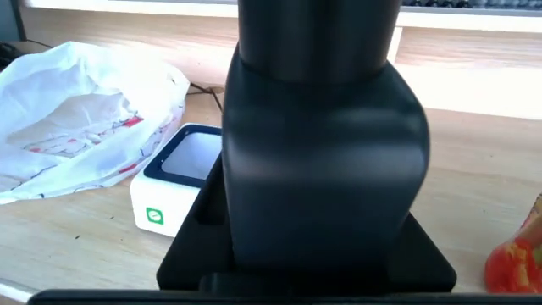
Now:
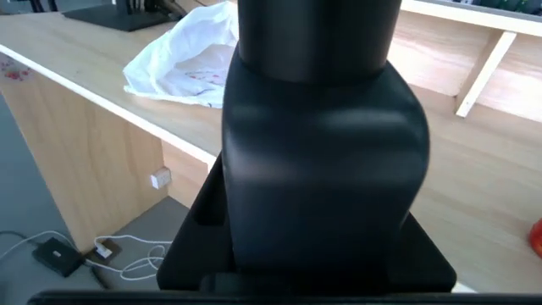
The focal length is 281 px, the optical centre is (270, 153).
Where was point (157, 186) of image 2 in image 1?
hidden
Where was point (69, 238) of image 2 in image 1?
out of view
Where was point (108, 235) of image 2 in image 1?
out of view
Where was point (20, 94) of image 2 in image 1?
out of view
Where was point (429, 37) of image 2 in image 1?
hidden
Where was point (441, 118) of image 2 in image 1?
hidden
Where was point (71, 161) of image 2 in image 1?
out of view
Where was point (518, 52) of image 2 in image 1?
[409, 44]
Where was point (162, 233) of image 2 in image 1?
out of view
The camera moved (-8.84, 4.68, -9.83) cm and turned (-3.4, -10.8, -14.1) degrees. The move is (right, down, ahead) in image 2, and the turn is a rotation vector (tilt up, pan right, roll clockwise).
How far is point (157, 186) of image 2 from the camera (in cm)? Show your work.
Same point in image 1: hidden, so can't triangulate
Estimated depth ≈ 138.9 cm
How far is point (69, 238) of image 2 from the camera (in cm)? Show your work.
Same point in image 1: out of view, so can't triangulate
Estimated depth ≈ 129.3 cm
